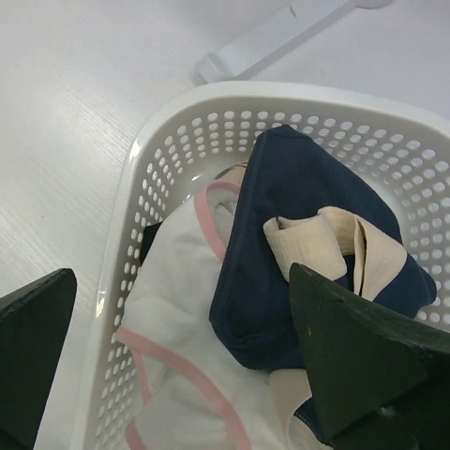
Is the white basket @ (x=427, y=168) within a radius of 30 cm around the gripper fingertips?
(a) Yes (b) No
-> (a)
